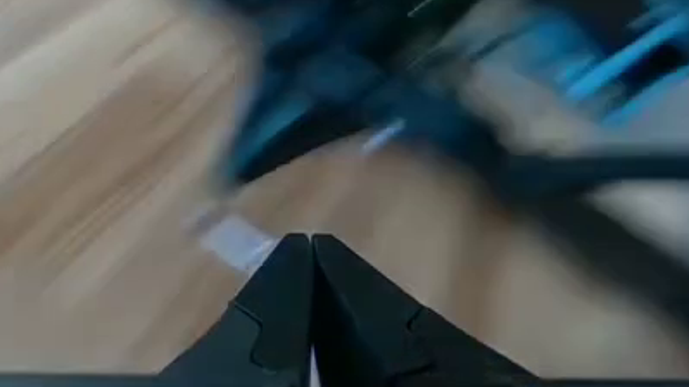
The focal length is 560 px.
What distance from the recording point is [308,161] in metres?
0.385

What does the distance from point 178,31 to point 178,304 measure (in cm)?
21.5

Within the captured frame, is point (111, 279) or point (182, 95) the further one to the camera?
point (182, 95)

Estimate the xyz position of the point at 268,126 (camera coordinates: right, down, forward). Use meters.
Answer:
(-0.037, -0.032, 0.269)

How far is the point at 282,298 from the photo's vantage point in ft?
0.251

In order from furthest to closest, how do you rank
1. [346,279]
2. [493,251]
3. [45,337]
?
[493,251] → [45,337] → [346,279]

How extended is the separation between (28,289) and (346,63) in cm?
18.5

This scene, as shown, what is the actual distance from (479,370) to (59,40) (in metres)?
0.365

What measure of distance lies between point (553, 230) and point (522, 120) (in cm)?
9.5

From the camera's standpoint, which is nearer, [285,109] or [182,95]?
[285,109]

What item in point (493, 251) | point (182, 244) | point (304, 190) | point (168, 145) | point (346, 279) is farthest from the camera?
point (493, 251)

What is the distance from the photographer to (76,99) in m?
0.324

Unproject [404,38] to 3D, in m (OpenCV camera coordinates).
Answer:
(0.027, -0.071, 0.259)

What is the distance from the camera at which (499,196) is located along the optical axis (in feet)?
1.503

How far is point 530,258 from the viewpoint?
43.4 cm

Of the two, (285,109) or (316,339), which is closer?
(316,339)

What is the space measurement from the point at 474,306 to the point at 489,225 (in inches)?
3.03

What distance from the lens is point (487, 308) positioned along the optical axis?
38.5 centimetres

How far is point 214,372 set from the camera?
0.186 feet

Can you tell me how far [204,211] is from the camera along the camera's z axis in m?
0.323

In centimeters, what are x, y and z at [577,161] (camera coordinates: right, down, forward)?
(16.7, -2.4, 43.0)

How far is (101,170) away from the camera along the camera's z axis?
1.002 feet

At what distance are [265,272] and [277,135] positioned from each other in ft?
0.610
